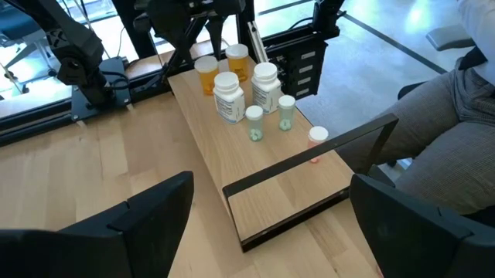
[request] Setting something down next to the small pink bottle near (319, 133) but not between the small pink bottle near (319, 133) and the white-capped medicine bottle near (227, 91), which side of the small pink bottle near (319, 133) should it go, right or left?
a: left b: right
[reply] b
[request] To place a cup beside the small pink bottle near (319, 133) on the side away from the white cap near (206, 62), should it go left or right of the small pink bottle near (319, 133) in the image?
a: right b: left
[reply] a
